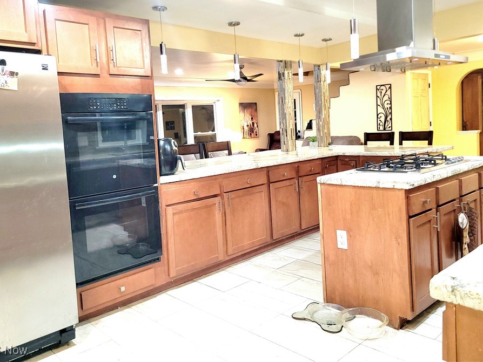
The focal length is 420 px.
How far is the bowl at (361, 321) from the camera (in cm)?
254.3
